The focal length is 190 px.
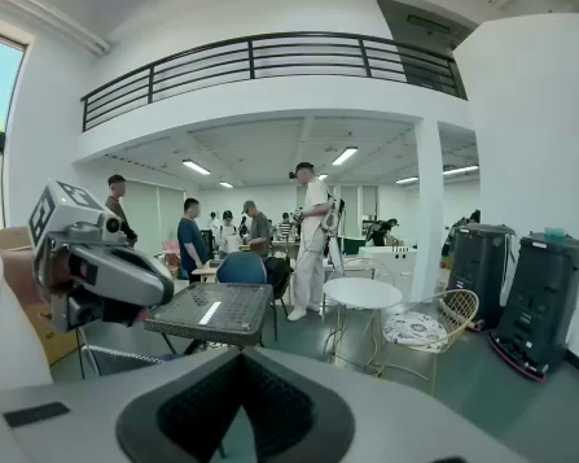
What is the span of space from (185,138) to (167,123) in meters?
0.710

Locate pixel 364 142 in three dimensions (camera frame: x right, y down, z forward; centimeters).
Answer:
(159.9, -185.9, 399.4)

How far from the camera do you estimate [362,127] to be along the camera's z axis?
333.6 centimetres

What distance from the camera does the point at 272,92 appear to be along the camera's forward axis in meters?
2.176

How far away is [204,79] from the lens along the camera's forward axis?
2.264 metres

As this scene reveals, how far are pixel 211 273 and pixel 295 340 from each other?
137.4 cm

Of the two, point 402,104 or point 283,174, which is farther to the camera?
point 283,174

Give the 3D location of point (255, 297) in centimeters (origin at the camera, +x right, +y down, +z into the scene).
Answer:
(-19.2, 39.2, 110.4)

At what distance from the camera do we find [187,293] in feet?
3.708

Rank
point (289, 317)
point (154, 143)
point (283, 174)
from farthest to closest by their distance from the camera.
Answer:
point (283, 174)
point (154, 143)
point (289, 317)

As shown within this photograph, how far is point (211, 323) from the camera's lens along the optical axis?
30.57 inches

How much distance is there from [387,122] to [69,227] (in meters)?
3.940

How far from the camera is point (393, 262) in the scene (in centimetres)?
457.1

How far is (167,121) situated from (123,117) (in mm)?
869

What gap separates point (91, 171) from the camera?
257.5 centimetres

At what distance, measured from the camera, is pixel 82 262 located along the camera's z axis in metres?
0.106

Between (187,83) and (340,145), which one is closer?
(187,83)
